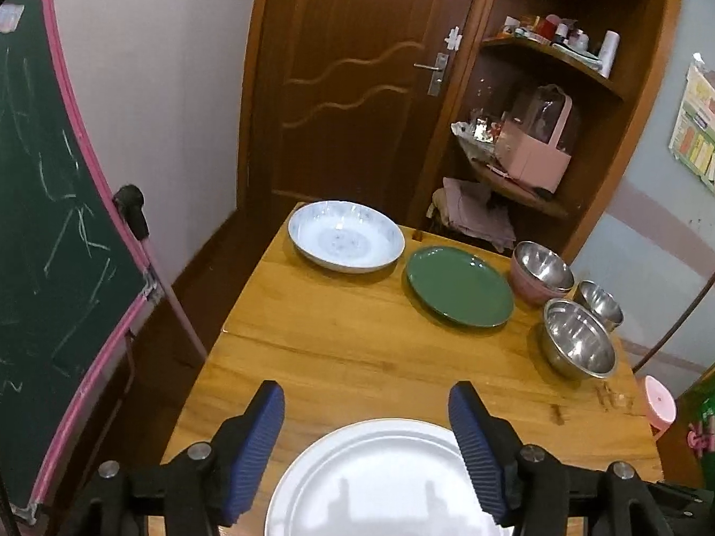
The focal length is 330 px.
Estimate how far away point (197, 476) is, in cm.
6.6
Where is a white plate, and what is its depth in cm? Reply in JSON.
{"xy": [348, 237], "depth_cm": 51.9}
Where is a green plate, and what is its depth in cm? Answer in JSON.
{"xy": [452, 281], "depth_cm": 49.2}
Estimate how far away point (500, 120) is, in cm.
102.4
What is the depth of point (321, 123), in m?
1.255
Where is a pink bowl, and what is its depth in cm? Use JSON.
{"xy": [526, 285], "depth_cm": 48.0}
